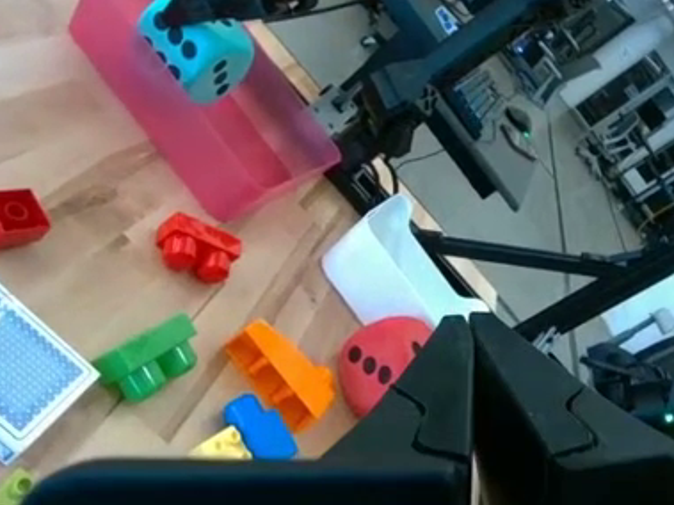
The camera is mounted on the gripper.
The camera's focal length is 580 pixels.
From the camera, how far is pixel [340, 93] in cm? Just the number.
=> 87.3
Next: pixel [16, 59] or pixel [657, 157], which is closer to the camera?
=> pixel [16, 59]
Can you tell me which is farther away, pixel [248, 344] or pixel [317, 363]?
=> pixel [317, 363]
What's the distance to pixel [569, 8] from the camera position in cm? Just the number.
=> 60.8
Pixel [335, 402]: less than 20 cm from camera? (Y/N)
=> N
